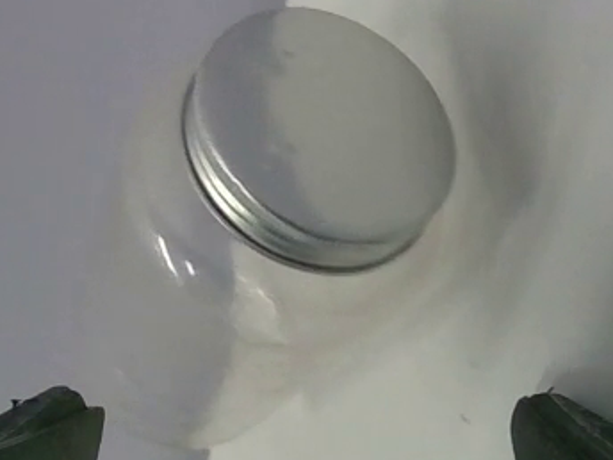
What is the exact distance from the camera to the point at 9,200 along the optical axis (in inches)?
10.53

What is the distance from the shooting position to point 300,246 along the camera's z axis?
0.139 metres

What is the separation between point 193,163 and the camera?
0.140 m

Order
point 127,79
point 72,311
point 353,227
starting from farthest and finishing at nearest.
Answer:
point 72,311 → point 127,79 → point 353,227

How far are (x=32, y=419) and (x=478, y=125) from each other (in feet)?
0.349

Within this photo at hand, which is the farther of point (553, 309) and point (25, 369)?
point (25, 369)

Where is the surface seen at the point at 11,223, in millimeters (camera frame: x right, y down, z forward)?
(-102, -2, 272)

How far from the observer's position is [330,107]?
0.147m

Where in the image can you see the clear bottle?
[286,220]

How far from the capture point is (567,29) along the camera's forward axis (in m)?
0.144

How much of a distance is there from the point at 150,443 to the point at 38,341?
78 millimetres

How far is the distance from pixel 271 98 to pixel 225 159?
1.6 centimetres

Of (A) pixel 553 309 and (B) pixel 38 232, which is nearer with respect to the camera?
(A) pixel 553 309

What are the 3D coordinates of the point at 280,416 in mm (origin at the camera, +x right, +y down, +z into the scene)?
(-9, 66, 269)

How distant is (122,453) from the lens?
34.6cm

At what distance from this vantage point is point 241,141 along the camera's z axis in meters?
0.139

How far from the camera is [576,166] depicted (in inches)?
5.56
